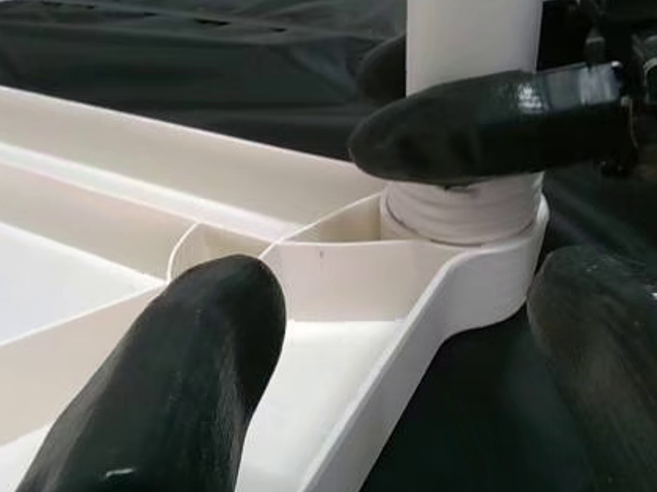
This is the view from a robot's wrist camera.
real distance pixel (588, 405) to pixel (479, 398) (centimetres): 11.1
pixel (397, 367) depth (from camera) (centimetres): 16.2
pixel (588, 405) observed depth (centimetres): 7.9
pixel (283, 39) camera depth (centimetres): 41.7
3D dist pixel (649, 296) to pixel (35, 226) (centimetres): 24.0
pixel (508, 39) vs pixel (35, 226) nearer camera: pixel (508, 39)
